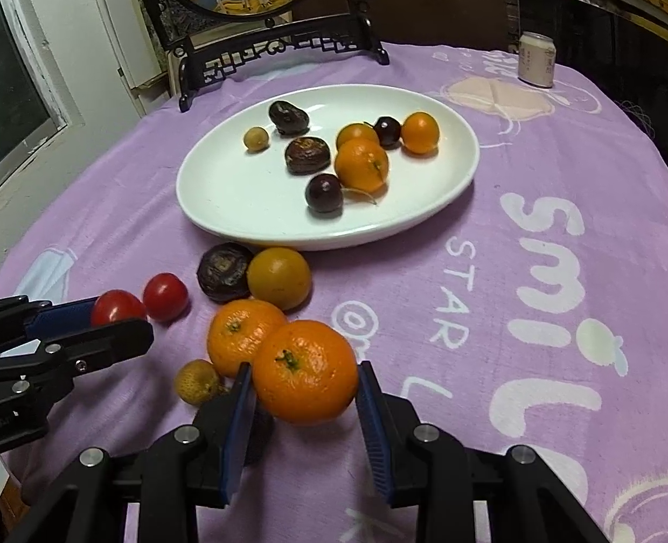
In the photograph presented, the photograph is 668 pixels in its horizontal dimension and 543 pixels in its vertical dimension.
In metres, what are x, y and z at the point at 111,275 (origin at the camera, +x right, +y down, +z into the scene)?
(-0.185, 0.001, 0.232)

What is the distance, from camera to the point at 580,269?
0.587 feet

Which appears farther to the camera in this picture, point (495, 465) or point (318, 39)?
point (318, 39)

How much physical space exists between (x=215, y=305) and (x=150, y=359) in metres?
0.056

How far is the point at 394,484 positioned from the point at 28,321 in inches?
6.76

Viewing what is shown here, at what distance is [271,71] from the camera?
560 millimetres

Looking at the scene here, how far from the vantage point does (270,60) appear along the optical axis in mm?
541

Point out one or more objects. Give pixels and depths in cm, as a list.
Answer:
- lilac cloth (554, 377): 14.0 cm
- plate (254, 204): 25.5 cm
- orange tangerine (305, 371): 10.1 cm

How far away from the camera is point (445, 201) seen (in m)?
0.188

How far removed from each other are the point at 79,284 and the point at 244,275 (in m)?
0.170

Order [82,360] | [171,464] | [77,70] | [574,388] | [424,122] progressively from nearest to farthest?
[171,464], [82,360], [574,388], [424,122], [77,70]

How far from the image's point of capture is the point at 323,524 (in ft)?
0.370

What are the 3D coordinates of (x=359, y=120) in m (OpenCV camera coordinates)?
(0.028, -0.159, 0.325)

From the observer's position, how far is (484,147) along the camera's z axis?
11.19 inches

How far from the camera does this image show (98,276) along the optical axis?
23.1cm

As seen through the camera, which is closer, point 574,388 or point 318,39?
point 574,388

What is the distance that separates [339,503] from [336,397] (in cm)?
6.4

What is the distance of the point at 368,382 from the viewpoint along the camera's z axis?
0.104 m
